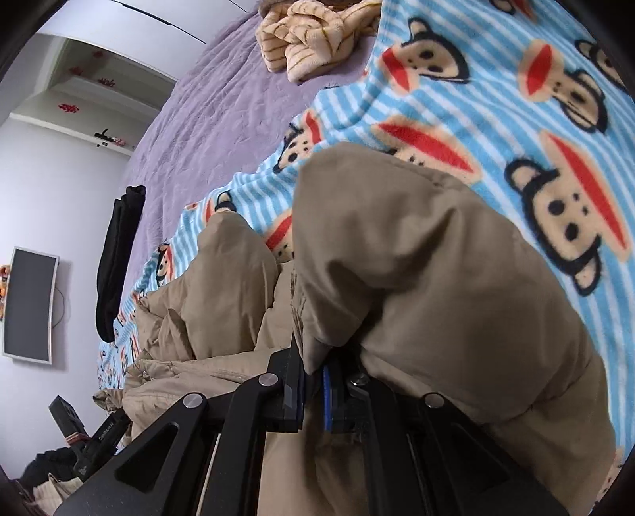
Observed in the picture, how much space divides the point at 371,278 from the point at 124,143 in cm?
241.6

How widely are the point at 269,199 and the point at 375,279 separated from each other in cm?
18.1

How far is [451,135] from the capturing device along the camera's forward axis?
112mm

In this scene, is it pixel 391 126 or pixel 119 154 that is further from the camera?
pixel 119 154

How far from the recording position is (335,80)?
0.655 feet

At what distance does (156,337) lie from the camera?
22.2 centimetres

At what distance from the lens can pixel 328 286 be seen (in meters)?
0.078

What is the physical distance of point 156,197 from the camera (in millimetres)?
444

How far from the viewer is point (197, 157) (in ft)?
1.252

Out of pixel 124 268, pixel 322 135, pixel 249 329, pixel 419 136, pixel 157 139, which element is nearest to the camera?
pixel 419 136

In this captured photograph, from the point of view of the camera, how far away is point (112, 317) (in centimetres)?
53.6

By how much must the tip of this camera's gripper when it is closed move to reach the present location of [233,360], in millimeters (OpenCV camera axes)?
(-52, 22, 18)

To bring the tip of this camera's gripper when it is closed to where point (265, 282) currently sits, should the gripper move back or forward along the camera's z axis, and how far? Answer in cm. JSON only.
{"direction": "forward", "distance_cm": 3.6}

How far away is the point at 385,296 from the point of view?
0.084 m

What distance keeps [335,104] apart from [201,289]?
0.617 feet

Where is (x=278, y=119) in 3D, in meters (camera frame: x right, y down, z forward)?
(-0.041, -0.188, 0.258)

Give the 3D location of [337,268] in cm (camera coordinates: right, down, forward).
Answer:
(0.9, -0.1, 7.7)

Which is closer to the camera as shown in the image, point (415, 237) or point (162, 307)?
point (415, 237)

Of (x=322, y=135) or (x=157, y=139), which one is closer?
(x=322, y=135)

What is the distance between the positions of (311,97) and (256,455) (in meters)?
0.288

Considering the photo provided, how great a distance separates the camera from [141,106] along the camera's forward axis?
2.014 m

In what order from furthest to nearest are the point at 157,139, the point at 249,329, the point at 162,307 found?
the point at 157,139
the point at 162,307
the point at 249,329

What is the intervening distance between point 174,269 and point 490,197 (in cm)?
37.4

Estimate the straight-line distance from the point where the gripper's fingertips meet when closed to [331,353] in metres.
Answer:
0.035

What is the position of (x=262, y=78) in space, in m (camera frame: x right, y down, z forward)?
(-0.083, -0.328, 0.314)

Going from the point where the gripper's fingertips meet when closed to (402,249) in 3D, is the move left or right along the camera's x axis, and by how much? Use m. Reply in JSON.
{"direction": "right", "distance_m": 0.028}

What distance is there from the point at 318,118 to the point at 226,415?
0.224 meters
